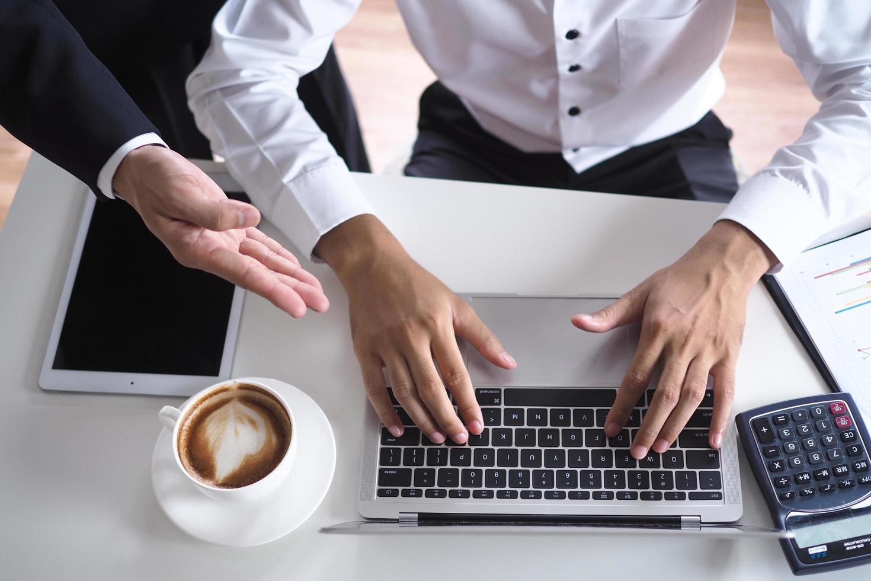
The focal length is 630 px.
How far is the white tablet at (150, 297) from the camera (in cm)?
81.4
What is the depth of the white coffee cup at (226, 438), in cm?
64.8
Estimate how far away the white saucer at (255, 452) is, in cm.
68.8
